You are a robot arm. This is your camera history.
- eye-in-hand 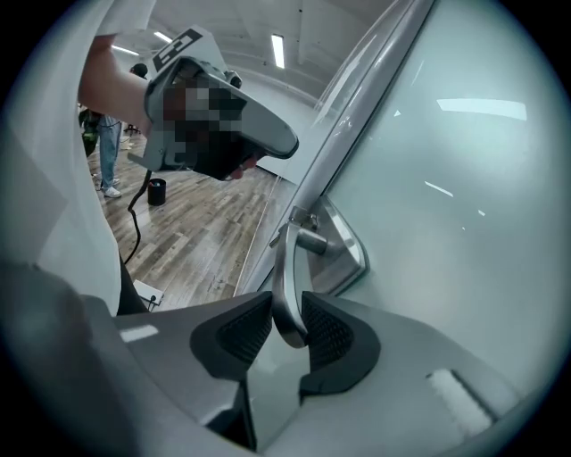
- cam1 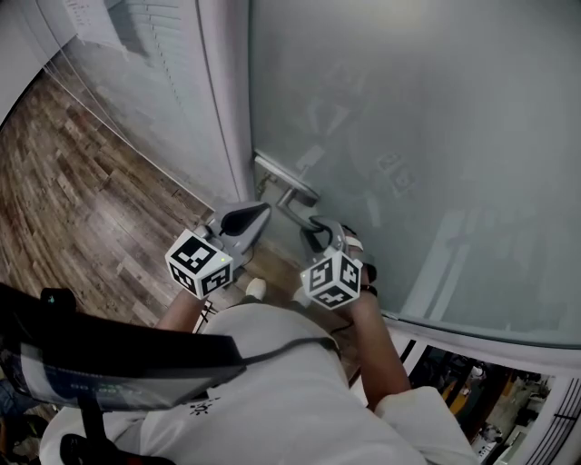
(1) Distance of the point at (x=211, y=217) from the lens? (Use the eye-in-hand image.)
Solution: about 1469 millimeters
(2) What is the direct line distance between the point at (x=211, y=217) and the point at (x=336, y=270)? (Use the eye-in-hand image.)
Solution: about 1645 millimeters
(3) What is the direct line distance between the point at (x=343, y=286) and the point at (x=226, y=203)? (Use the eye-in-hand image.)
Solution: about 1968 millimeters
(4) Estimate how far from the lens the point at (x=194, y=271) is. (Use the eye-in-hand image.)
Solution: about 911 millimeters
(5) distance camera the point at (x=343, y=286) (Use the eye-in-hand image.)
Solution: about 127 millimeters
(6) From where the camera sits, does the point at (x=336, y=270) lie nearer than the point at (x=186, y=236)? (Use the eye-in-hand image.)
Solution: yes
